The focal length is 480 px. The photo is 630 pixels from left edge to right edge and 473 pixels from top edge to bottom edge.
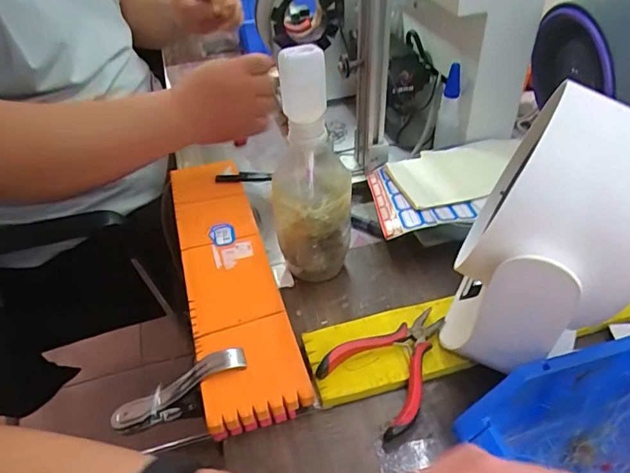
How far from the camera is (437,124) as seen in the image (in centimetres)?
57.7

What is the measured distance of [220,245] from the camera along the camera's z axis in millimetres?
502

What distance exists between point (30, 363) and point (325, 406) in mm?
620

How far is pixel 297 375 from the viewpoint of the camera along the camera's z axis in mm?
371

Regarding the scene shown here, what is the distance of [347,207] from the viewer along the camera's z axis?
0.44m

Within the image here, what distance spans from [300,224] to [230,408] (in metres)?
0.16

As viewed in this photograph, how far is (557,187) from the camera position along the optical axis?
10.65 inches

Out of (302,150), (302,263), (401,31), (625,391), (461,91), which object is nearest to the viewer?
(625,391)

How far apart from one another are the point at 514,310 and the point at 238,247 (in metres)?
0.28

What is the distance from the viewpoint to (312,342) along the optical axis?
41.3cm

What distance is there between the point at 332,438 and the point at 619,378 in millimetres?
205

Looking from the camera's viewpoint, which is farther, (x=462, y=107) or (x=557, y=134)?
(x=462, y=107)

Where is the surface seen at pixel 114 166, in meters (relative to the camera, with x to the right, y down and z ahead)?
(-0.246, -0.086, 0.595)

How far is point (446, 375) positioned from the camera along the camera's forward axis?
396 millimetres

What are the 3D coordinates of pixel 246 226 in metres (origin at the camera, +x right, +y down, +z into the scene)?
(-0.071, -0.010, 0.508)

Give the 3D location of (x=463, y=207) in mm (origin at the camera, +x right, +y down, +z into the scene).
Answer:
(150, -29, 488)

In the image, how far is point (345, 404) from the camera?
38.3cm

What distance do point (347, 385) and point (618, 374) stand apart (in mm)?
189

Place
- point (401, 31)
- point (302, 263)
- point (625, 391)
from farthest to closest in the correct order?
1. point (401, 31)
2. point (302, 263)
3. point (625, 391)

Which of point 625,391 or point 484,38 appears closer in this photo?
point 625,391

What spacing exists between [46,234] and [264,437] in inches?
19.49

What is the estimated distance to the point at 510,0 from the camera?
1.531 feet
